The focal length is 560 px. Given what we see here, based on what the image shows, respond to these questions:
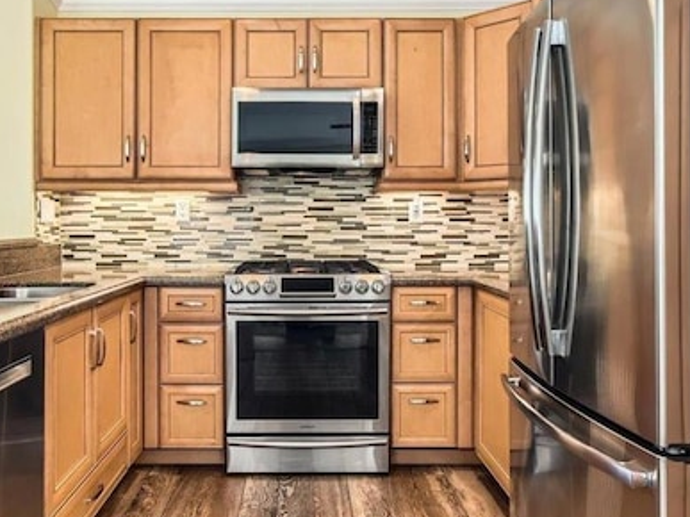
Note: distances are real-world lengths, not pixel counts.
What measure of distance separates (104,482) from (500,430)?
1.57 metres

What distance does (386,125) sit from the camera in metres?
2.82

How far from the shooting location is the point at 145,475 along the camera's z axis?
2.51m

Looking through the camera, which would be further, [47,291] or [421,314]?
[421,314]

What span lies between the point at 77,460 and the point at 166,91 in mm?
1767

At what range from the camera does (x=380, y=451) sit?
2.61m

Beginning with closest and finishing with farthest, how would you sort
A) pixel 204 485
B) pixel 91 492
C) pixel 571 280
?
1. pixel 571 280
2. pixel 91 492
3. pixel 204 485

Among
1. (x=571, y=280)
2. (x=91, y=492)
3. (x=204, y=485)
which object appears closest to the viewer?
(x=571, y=280)

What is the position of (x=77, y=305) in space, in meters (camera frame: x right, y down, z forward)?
(-0.85, 0.15, 1.72)

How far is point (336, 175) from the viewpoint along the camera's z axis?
3102 millimetres

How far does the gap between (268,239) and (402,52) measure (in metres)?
1.22

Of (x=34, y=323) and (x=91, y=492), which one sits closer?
(x=34, y=323)

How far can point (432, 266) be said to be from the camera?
321cm

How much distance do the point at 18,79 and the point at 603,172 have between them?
266cm

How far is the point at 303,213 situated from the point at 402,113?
763 mm

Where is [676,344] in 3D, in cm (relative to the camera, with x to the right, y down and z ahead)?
(62, 16, 114)

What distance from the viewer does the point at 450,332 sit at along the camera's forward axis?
2.66 m

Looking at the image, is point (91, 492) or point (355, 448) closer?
point (91, 492)

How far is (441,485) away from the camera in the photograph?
8.28 ft

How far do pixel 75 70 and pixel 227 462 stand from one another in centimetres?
205

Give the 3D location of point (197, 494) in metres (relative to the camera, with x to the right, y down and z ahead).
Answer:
(-0.62, 0.97, 2.36)

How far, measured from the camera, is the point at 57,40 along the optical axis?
2660 mm

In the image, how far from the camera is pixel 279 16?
116 inches
